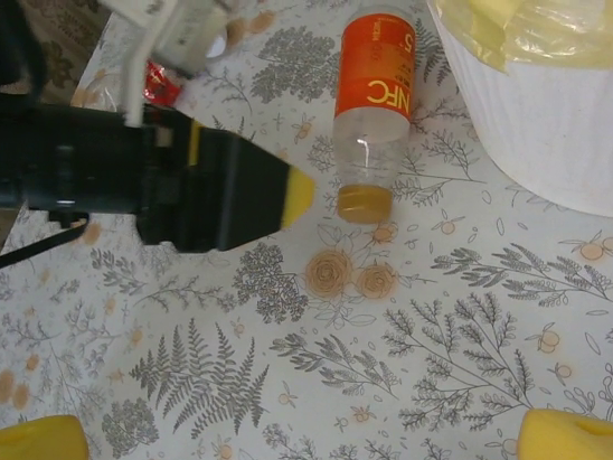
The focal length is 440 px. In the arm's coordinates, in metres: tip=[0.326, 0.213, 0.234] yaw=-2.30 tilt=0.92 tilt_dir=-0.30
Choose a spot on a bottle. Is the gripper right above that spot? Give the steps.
Bottle: at (375, 101)
Where the gripper would land: (465, 434)
Gap right in the picture ≈ -0.020 m
Gap up in the picture ≈ 0.222 m
Picture right, in the arm's axes = (cos(yaw), sin(yaw)) = (cos(-2.30), sin(-2.30)) = (-0.666, -0.746)
Picture up, in the arm's axes = (-sin(yaw), cos(yaw)) = (0.746, -0.666)
Move = gap right × picture right + gap up × picture up = -0.020 × (-0.666, -0.746) + 0.222 × (0.746, -0.666) = (0.179, -0.133) m
New position = tip + move = (0.326, 0.213) + (0.179, -0.133) = (0.505, 0.080) m
Distance to move = √(0.179² + (-0.133)²) = 0.223 m
Lined up (within 0.02 m)? 0.223 ≥ 0.02, so no
